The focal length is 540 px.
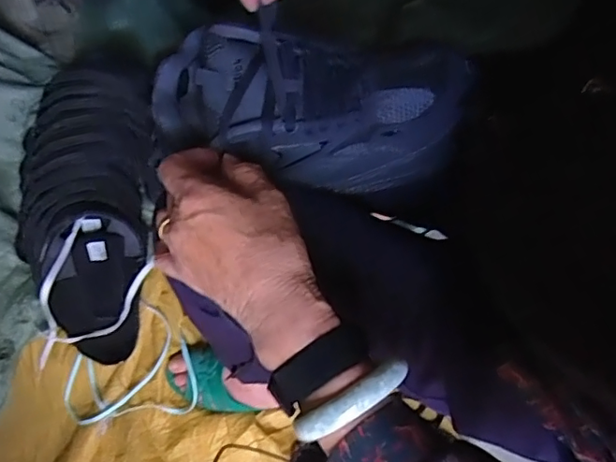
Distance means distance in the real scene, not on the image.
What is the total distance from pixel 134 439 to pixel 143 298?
0.693 feet

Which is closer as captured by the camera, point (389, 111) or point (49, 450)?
point (389, 111)

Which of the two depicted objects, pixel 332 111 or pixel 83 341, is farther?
pixel 83 341

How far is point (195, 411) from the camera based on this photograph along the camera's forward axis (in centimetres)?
83.9

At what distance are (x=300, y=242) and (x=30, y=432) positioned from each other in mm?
760

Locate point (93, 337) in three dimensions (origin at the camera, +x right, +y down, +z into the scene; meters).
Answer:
(-0.323, 0.160, 0.819)

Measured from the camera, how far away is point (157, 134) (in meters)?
0.819

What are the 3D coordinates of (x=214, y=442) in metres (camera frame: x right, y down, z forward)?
(-0.139, 0.317, 0.814)

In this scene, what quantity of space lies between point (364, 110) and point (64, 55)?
2.757 ft

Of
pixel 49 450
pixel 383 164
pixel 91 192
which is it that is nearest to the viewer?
pixel 383 164

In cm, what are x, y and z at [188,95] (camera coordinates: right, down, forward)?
(-9.5, -10.8, 43.5)

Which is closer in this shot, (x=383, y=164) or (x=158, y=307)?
(x=383, y=164)

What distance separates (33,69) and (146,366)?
55.3cm

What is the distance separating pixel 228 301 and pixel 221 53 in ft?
0.600

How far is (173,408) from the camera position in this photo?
2.766ft

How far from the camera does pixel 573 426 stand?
370mm

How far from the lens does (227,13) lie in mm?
1012

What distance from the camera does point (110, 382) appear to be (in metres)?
0.848

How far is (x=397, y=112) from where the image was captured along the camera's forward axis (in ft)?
1.340

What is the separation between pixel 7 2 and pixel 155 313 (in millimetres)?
652

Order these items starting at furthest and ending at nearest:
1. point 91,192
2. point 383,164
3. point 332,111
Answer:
1. point 91,192
2. point 383,164
3. point 332,111

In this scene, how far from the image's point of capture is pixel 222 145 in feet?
1.276

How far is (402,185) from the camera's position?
0.468 metres
